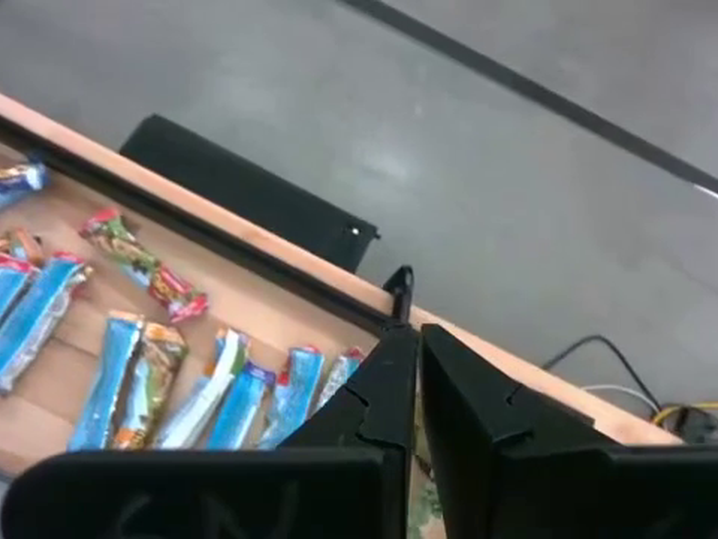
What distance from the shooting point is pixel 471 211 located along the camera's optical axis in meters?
1.453

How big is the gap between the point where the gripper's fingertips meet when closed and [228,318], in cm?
37.3

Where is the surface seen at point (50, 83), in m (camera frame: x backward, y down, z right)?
(-1.394, -0.525, -0.869)

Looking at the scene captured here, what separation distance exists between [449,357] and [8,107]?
54.4 cm

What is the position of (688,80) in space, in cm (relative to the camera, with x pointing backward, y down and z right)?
(-171.8, -69.7, 121.5)

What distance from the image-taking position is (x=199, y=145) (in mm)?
882

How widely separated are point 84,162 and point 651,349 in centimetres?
150.6

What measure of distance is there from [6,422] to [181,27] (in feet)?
4.645

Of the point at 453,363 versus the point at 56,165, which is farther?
the point at 56,165

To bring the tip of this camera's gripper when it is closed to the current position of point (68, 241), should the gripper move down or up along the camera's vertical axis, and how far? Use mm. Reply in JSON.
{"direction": "up", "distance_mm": 43}

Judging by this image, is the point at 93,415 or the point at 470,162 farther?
the point at 470,162

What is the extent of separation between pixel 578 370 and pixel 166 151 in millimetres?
1192

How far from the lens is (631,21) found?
1.762 m

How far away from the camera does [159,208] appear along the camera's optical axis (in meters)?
0.460

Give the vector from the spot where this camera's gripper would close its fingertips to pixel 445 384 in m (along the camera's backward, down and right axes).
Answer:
(0.027, 0.002, -0.001)

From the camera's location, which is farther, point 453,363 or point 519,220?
point 519,220

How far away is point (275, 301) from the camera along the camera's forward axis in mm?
464

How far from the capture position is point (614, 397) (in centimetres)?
135.4

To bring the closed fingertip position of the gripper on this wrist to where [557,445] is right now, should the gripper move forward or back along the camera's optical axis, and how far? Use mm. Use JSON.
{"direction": "back", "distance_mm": 51}

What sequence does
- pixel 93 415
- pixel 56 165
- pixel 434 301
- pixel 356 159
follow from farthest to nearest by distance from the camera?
pixel 356 159, pixel 434 301, pixel 56 165, pixel 93 415

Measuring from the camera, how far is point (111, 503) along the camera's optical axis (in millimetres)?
35

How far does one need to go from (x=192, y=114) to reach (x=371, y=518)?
1541mm

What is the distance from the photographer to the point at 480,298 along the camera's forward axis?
1.380 meters

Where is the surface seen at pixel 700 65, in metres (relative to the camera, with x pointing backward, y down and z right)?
(-1.746, -0.766, 1.283)

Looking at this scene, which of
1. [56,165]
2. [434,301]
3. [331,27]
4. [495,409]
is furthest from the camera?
[331,27]

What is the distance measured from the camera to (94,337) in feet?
1.432

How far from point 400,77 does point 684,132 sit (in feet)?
3.363
